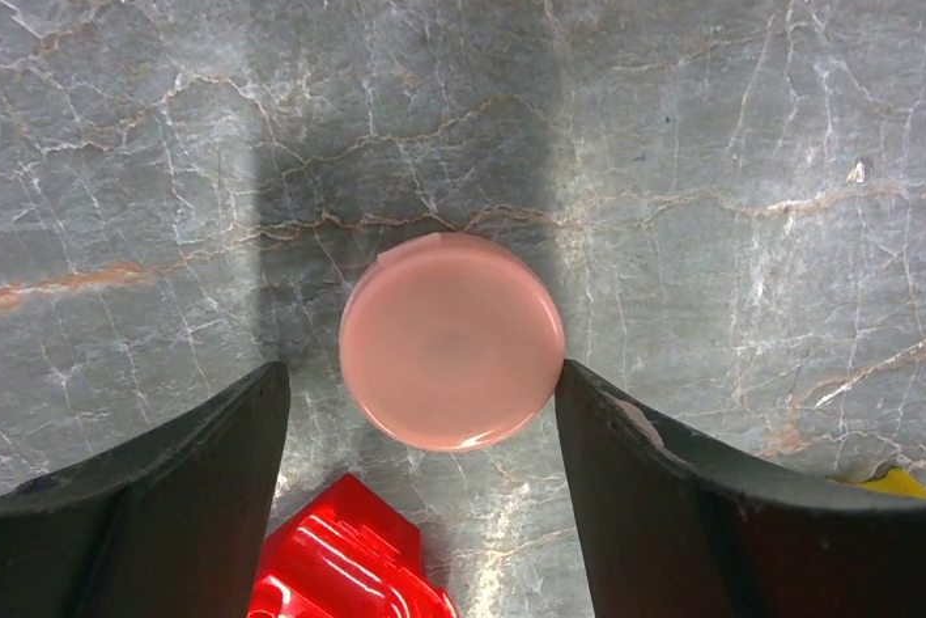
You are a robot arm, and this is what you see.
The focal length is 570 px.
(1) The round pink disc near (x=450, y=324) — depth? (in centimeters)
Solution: 13.1
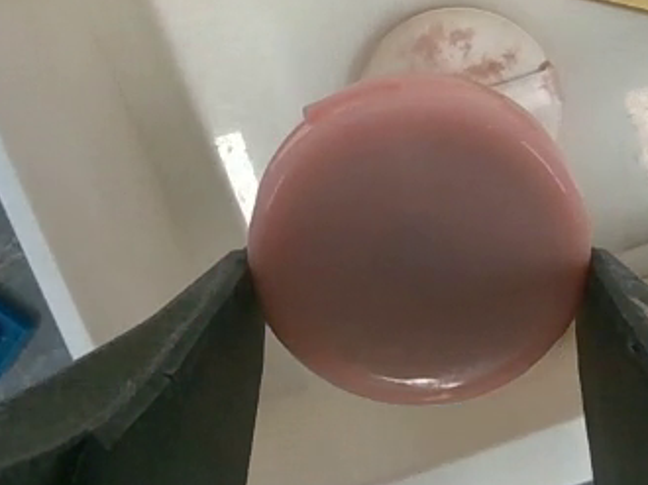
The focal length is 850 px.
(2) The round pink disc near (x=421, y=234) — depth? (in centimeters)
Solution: 12.8
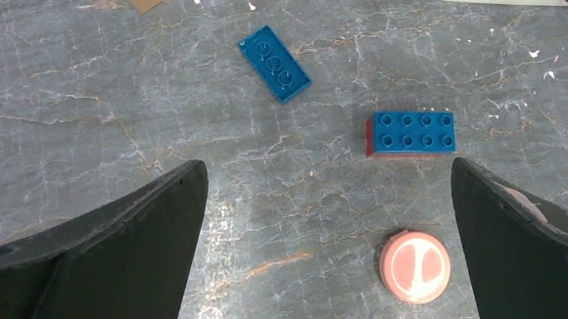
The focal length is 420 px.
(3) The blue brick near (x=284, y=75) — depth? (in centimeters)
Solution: 35.8
